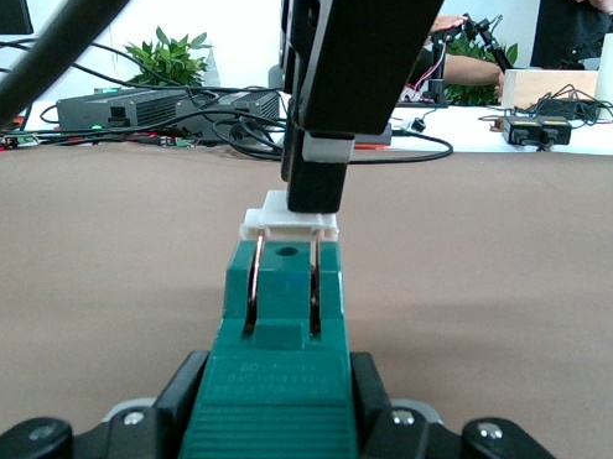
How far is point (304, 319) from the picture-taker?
161mm

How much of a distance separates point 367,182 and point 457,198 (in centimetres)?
9.1

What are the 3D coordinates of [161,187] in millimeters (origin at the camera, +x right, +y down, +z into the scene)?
(-134, -39, 446)

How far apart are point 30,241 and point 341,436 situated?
28.2 centimetres

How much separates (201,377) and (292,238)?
0.069 meters

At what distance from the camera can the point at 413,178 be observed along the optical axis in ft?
1.563

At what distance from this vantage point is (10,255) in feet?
0.989

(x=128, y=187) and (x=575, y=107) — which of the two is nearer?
(x=128, y=187)

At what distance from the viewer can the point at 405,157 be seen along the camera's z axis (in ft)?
1.800

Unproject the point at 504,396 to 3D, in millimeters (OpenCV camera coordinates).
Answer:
(73, 62, 176)

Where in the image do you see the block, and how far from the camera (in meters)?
[287,223], 0.196 meters

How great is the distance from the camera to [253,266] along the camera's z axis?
174 millimetres

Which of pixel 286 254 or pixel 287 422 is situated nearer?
pixel 287 422

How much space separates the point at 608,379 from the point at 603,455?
0.146 ft

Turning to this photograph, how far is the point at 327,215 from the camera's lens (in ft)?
0.666

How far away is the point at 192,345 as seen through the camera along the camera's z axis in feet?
0.686

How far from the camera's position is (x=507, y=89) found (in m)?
1.194

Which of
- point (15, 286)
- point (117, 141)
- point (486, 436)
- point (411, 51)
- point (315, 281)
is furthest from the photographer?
point (117, 141)
